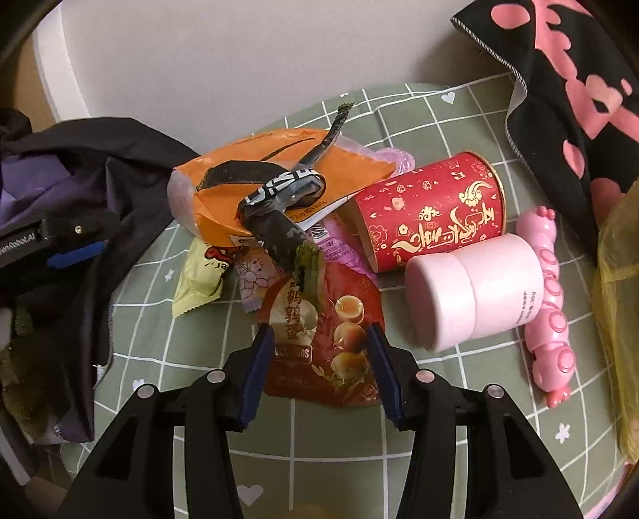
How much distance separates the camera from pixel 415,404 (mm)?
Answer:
66 mm from the camera.
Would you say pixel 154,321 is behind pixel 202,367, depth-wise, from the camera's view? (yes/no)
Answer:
Yes.
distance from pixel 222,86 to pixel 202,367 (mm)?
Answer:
~292 mm
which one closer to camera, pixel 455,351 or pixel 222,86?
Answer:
Pretty sure it's pixel 455,351.
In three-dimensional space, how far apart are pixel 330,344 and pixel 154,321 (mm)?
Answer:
My estimate is 143 mm.
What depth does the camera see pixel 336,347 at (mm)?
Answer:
I'd say 123 mm.
